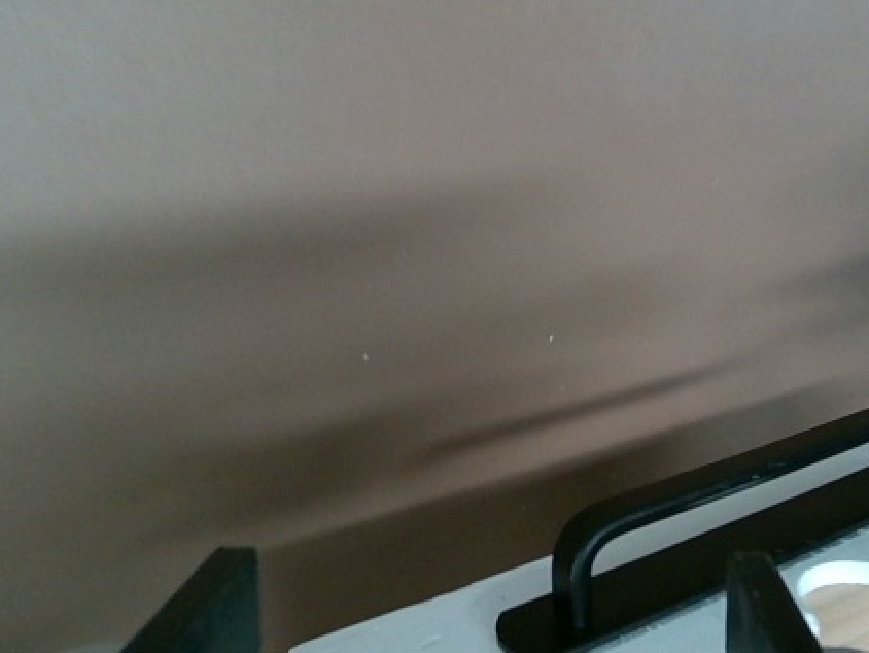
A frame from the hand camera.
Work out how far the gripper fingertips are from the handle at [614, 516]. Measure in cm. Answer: 9.5
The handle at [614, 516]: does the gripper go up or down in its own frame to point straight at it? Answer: down
